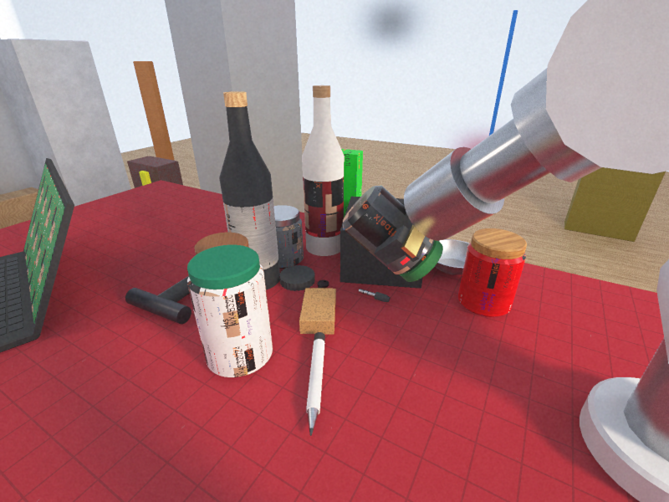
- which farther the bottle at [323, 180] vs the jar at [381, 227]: the bottle
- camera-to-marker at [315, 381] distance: 41.0 cm
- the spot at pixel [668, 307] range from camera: 28.2 cm
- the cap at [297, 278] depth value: 60.3 cm
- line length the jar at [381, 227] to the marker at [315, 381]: 19.2 cm
